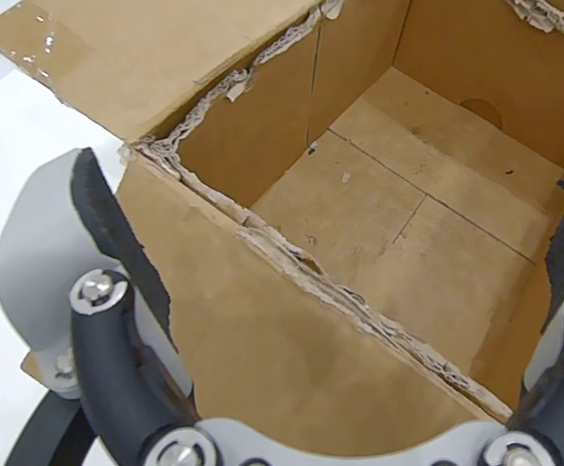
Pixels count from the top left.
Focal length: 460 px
Compare the depth of the spot at [529, 21] and the spot at [389, 162]. Which is farther?

The spot at [389, 162].

camera to the spot at [466, 338] distance pls
Measure in inches.

13.3 inches.

If you stretched a string from the spot at [529, 21] straight to the spot at [466, 338], how long would it be? Measure in inches.

10.1 inches.

How far is the spot at [255, 370] located from the spot at [430, 301]? Measure in inches.

7.6 inches.

Guess how far the spot at [332, 186] is from the lens. Measure in inches.

15.4 inches.

What's the z-distance of the spot at [61, 416] from the camera? Measure in inches.

3.5 inches.

